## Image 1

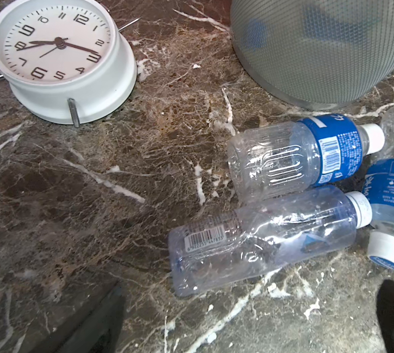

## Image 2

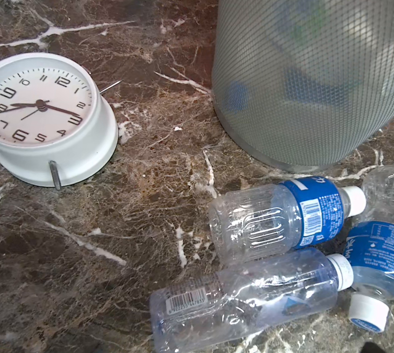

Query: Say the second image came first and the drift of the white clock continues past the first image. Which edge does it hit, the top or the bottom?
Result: The top
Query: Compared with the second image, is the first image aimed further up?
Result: No
